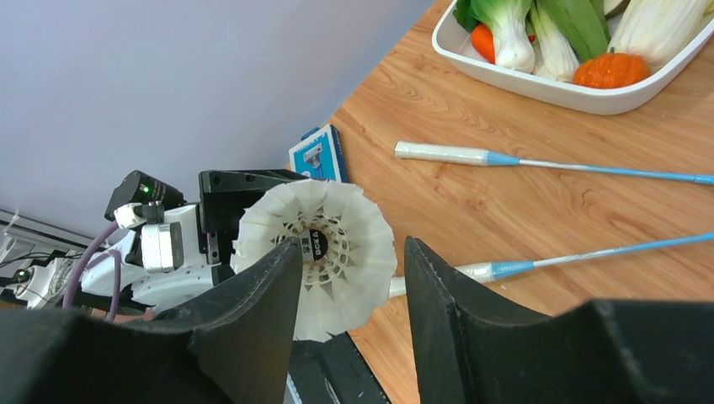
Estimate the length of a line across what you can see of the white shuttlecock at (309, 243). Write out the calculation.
Real size ~ 7.0 cm
Edges: (266, 192), (370, 313)
Apparent size = sqrt((370 - 266)**2 + (313 - 192)**2) = 160 px
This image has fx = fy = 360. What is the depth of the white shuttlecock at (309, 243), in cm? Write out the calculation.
Depth = focal length * real size / apparent size = 360 * 7.0 / 160 = 15.8 cm
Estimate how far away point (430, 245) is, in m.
0.543
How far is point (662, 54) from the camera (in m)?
0.414
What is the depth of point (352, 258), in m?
0.161
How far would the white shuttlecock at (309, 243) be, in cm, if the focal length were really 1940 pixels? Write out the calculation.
Depth = focal length * real size / apparent size = 1940 * 7.0 / 160 = 84.9 cm
